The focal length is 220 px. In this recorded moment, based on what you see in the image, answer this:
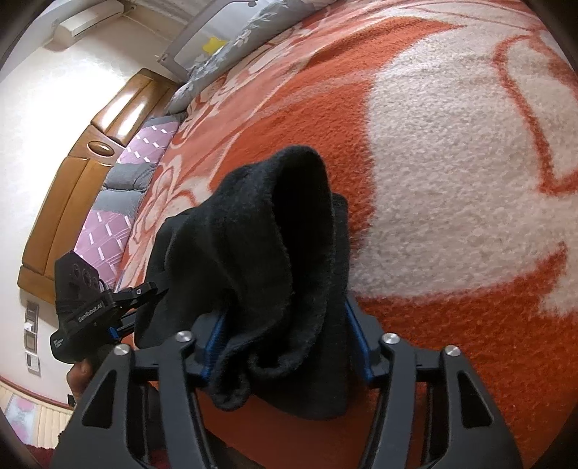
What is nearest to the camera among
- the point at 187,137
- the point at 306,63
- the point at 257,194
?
the point at 257,194

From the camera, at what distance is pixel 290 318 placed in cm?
9.6

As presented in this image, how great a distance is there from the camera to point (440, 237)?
0.322ft

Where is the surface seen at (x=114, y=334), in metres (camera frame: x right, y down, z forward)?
(-0.206, 0.116, 0.188)

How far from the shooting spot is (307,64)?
0.303m

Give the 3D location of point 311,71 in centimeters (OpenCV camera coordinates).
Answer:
(3.9, -26.7, 28.2)

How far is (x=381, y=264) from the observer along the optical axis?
117 millimetres

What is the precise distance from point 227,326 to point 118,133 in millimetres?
1506

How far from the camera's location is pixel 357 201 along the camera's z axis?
0.473ft

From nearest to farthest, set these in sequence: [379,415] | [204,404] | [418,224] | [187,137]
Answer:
[379,415]
[418,224]
[204,404]
[187,137]

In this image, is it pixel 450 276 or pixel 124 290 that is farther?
pixel 124 290

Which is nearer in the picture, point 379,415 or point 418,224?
point 379,415

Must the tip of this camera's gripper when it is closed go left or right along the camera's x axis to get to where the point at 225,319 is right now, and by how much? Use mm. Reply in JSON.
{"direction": "left", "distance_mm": 28}

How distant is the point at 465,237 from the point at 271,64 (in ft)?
1.997

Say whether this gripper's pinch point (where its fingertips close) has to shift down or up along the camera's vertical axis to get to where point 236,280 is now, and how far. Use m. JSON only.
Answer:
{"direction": "up", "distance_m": 0.018}

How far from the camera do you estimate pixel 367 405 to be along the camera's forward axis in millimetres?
86

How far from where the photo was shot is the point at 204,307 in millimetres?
118

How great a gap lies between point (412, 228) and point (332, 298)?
0.197 ft

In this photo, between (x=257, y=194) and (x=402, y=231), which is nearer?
(x=257, y=194)

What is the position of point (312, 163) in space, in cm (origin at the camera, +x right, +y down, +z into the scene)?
(1.1, -3.3, 9.4)

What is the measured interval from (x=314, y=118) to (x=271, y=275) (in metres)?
0.204

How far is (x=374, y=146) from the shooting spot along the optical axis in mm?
151

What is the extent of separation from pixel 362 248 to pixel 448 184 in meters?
0.068

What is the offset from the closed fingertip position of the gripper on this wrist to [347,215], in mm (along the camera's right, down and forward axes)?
(39, -51, 15)

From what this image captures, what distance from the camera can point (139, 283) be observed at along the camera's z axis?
43.9 cm

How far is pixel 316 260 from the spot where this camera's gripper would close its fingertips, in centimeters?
4.0
